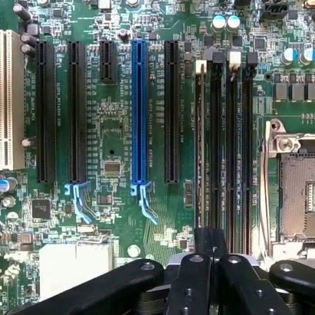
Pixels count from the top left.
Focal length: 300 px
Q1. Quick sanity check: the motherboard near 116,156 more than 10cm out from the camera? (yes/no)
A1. yes

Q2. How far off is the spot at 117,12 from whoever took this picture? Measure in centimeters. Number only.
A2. 19.8

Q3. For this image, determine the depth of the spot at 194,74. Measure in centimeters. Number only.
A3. 19.5

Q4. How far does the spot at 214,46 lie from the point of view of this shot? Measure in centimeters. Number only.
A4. 19.4

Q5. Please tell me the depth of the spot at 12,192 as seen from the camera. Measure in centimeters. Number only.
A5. 20.8

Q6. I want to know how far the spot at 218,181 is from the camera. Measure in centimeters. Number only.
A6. 19.4

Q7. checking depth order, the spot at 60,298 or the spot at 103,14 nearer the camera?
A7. spot at 60,298

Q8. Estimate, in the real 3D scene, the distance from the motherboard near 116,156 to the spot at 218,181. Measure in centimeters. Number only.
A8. 6.8

